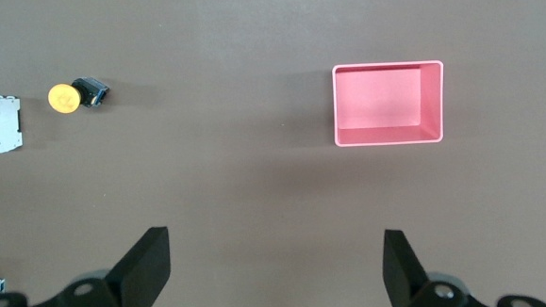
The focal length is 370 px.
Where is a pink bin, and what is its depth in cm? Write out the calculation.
Position in the image: (387, 104)
Opposite edges: (333, 105), (442, 101)
Size in pixels = √((442 − 333)² + (105 − 101)²) = 109 px
True size ≈ 15.3 cm
Depth = focal length × true size / size in pixels = 370 × 15.3 / 109 = 51.9 cm
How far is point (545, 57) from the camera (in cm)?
53.9
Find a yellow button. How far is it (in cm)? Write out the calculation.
Position in the image: (63, 95)
Opposite edges: (49, 91), (78, 105)
Size in pixels = √((78 − 49)² + (105 − 91)²) = 32 px
True size ≈ 4.0 cm
Depth = focal length × true size / size in pixels = 370 × 4.0 / 32 = 46.2 cm
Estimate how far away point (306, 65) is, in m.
0.543
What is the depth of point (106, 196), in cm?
57.2
